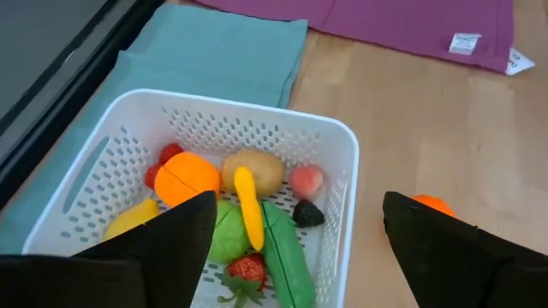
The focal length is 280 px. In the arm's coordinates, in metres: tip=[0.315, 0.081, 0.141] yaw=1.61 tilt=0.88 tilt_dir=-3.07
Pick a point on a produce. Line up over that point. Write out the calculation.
Produce: pixel (294, 248)
Where the gripper would land: (296, 259)
Gap right in the image ≈ -0.001 m
Gap up in the image ≈ 0.009 m
Image right, in the arm's axes = (cos(yaw), sin(yaw)) = (cos(1.61), sin(1.61)) = (-0.039, 0.999)
Image up, in the arm's axes = (-sin(yaw), cos(yaw)) = (-0.999, -0.039)
Move = gap right × image right + gap up × image up = -0.001 × (-0.039, 0.999) + 0.009 × (-0.999, -0.039) = (-0.009, -0.001) m
Target = tip + move = (0.315, 0.081) + (-0.009, -0.001) = (0.306, 0.080) m
Length of the move = √((-0.009)² + (-0.001)²) = 0.009 m
Lined up before the move (within 0.02 m)? 0.009 < 0.02, so yes
